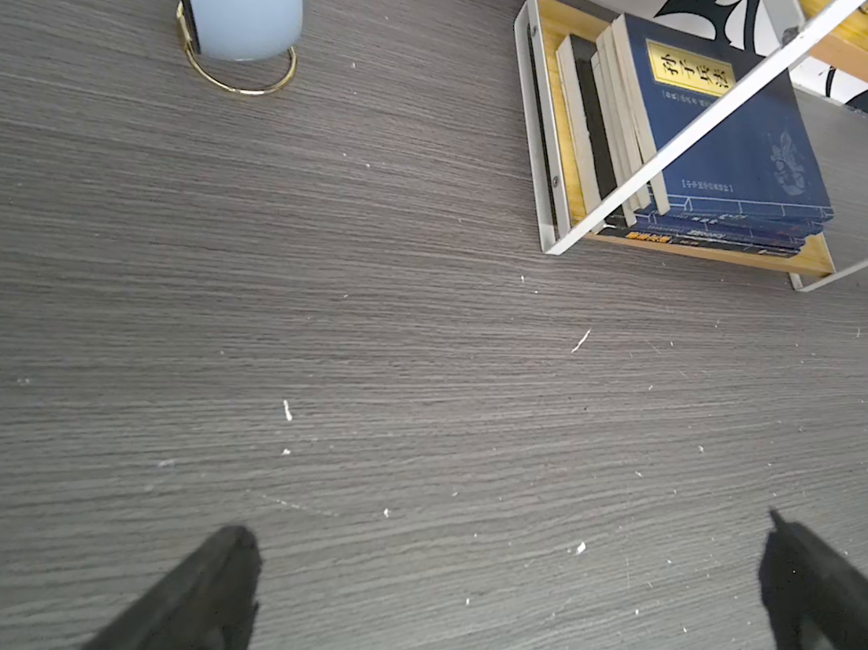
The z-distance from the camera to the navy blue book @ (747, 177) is 36.8 centimetres.
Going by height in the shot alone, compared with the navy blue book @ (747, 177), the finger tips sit lower.
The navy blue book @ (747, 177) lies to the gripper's right.
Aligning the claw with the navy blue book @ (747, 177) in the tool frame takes 17.2 centimetres right and 3.1 centimetres down.
